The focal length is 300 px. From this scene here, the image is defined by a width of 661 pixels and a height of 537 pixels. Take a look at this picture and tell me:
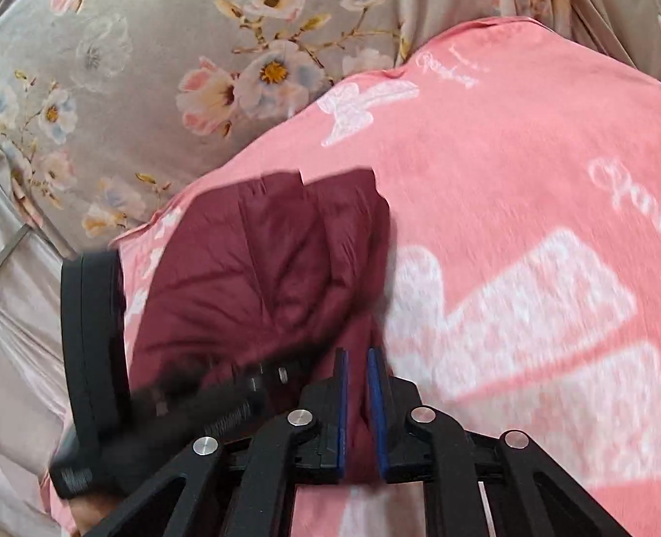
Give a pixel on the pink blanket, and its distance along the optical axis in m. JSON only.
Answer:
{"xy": [522, 159], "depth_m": 0.247}

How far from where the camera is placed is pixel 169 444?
94 millimetres

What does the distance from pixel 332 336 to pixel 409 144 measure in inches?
11.64

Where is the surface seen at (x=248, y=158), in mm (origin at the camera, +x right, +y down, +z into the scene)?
(-208, -276, 707)

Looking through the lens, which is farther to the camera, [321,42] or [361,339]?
[321,42]

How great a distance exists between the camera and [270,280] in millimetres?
212

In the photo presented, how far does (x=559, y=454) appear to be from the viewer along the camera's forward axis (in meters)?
0.10

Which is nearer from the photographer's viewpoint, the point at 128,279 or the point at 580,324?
the point at 580,324

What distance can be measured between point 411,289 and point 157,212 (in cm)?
90.0

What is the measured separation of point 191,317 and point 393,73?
69.8cm

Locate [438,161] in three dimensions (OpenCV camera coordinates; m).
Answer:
(0.121, -0.124, 0.316)

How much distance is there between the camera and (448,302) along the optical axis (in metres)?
0.20

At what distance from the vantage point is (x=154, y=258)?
0.74 metres

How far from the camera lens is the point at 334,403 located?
0.09 meters

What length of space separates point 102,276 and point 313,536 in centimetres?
20.2

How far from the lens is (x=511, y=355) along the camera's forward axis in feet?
0.51

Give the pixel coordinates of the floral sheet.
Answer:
(155,51)

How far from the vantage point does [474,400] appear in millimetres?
153

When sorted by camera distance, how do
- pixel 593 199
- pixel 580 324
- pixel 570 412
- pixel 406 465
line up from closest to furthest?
pixel 406 465 < pixel 570 412 < pixel 580 324 < pixel 593 199
